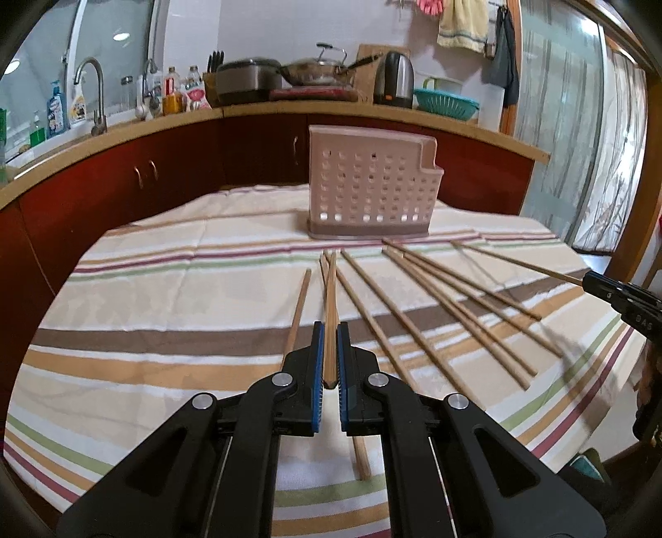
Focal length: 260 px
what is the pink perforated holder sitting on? the table with the striped cloth
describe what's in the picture A robot gripper holds a wooden chopstick over a table with a striped tablecloth, with more sticks and a perforated holder on it and a kitchen counter behind.
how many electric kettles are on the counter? There is one electric kettle.
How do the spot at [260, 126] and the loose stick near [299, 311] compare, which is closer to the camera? The loose stick near [299, 311], I think.
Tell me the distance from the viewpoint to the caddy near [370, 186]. It's 31 centimeters away.
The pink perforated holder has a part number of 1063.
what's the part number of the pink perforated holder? 1063
